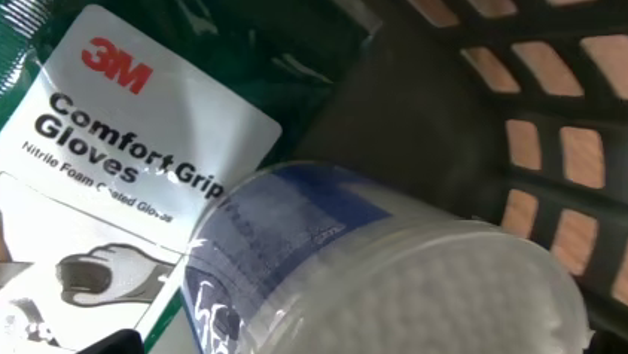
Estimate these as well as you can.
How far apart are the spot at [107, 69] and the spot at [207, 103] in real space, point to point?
2.6 centimeters
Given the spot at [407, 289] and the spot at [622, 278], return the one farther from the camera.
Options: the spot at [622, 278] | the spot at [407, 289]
the spot at [622, 278]
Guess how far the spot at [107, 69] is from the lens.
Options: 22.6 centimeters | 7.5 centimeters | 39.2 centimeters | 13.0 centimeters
13.0 centimeters
